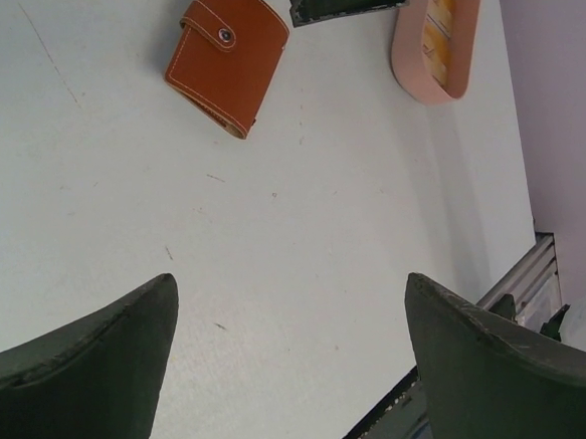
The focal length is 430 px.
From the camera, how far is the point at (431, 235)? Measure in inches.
About 20.7 in.
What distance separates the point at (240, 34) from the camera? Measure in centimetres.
About 32.2 cm.
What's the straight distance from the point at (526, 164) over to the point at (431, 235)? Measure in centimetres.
About 37.4 cm.
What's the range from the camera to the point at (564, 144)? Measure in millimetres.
About 720 mm.
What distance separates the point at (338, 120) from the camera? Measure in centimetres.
About 41.9 cm.
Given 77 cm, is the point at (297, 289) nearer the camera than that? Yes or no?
Yes.
